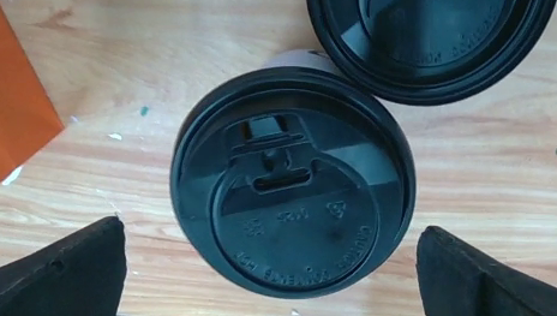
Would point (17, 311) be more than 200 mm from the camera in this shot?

no

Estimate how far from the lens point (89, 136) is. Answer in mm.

Maybe 310 mm.

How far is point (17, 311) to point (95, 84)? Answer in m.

Straight line: 0.224 m.

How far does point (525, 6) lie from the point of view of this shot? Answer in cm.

The depth is 19.5 cm.

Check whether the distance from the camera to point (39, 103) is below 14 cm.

no

